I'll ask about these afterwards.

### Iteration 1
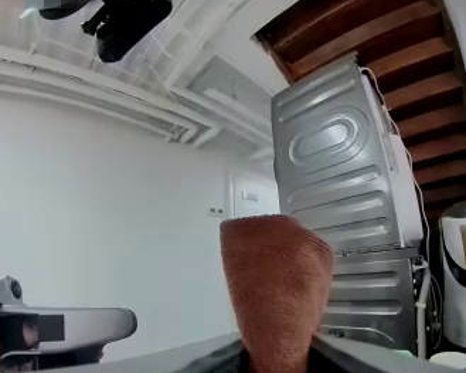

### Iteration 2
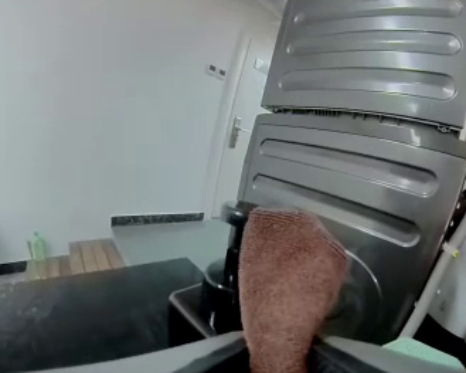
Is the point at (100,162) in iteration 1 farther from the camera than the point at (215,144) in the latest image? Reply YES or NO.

NO

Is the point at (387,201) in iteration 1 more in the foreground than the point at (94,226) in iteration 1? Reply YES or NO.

YES


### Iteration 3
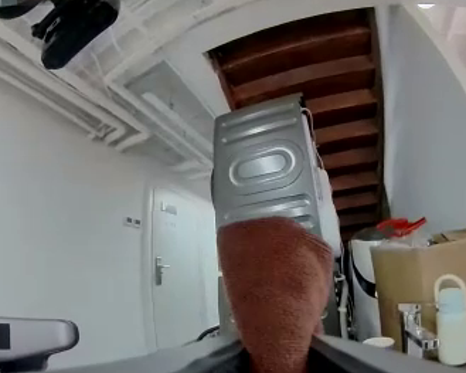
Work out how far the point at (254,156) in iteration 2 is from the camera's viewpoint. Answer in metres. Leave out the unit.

0.59

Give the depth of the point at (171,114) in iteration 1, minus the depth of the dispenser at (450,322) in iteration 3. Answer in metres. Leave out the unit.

1.86

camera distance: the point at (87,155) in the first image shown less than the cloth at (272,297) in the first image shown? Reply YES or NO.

NO

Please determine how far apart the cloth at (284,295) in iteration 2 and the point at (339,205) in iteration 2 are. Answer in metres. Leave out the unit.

0.37

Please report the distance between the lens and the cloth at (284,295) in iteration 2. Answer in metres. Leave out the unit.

0.08

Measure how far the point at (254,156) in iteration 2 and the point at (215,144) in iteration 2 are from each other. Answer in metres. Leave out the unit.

1.72

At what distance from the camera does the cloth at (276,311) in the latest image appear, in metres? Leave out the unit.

0.08

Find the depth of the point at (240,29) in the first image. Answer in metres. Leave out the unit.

1.39

